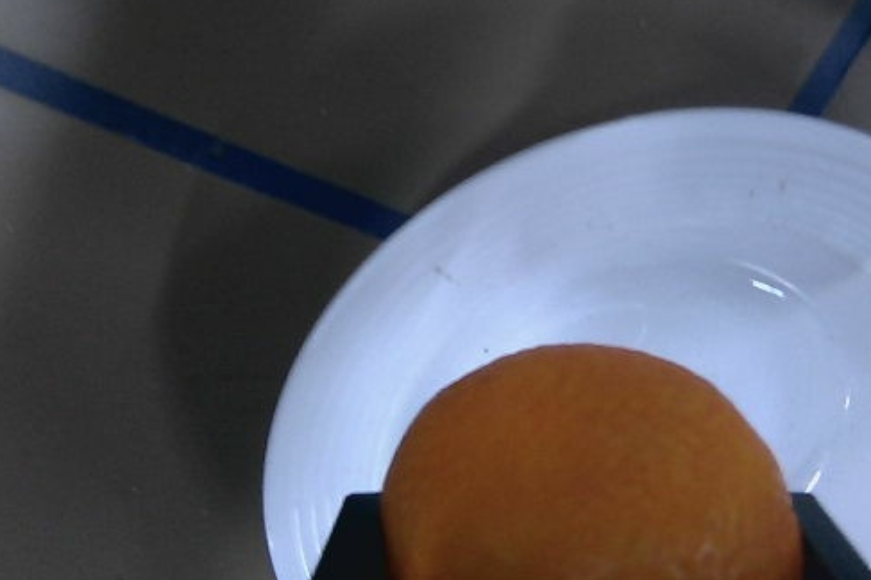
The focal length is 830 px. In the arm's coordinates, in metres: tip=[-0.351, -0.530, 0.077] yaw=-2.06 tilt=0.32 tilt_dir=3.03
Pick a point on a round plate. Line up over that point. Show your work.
Round plate: pixel (777, 251)
Spot straight below the gripper: (522, 345)
Offset right in the image: about 0.071 m
Offset up in the image: about 0.023 m
Image right, in the arm's axes = (cos(yaw), sin(yaw)) = (cos(-2.06), sin(-2.06)) = (-0.470, -0.883)
Image up, in the arm's axes = (-sin(yaw), cos(yaw)) = (0.883, -0.470)
Move = offset right * image right + offset up * image up = 0.071 * (-0.470, -0.883) + 0.023 * (0.883, -0.470) = (-0.013, -0.074) m
Goal = tip + move = (-0.351, -0.530) + (-0.013, -0.074) = (-0.364, -0.604) m
Distance to move = sqrt((-0.013)^2 + (-0.074)^2) = 0.075 m
Lined up to begin with (within 0.02 m)? 0.075 >= 0.02, so no
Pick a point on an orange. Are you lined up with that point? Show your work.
Orange: pixel (585, 509)
Spot straight below the gripper: (522, 345)
Offset right in the image: about -0.003 m
Offset up in the image: about 0.025 m, after correcting for the viewing angle (in raw pixels, the point is below the landing spot)
Image right, in the arm's axes = (cos(yaw), sin(yaw)) = (cos(-2.06), sin(-2.06)) = (-0.470, -0.883)
Image up, in the arm's axes = (-sin(yaw), cos(yaw)) = (0.883, -0.470)
Move = offset right * image right + offset up * image up = -0.003 * (-0.470, -0.883) + 0.025 * (0.883, -0.470) = (0.023, -0.009) m
Goal = tip + move = (-0.351, -0.530) + (0.023, -0.009) = (-0.328, -0.539) m
Distance to move = sqrt(0.023^2 + (-0.009)^2) = 0.025 m
Lined up (within 0.02 m)? 0.025 >= 0.02, so no
